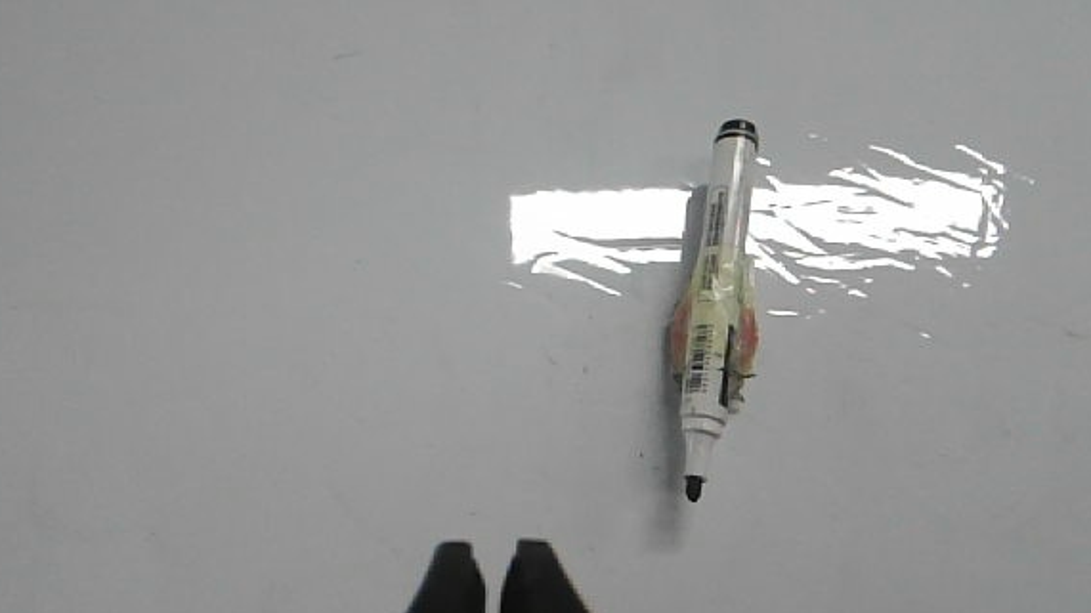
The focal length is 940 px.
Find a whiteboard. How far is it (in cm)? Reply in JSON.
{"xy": [243, 323], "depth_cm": 32.6}
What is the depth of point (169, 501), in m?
0.302
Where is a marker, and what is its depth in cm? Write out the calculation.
Location: (717, 302)
Opposite edges: (677, 311), (753, 311)
Apparent size = 753 − 677 = 76 px
True size ≈ 2.5 cm
Distance = focal length × true size ÷ apparent size = 940 × 2.5 ÷ 76 = 30.9 cm
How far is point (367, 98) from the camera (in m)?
0.363
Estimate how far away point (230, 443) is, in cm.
31.0
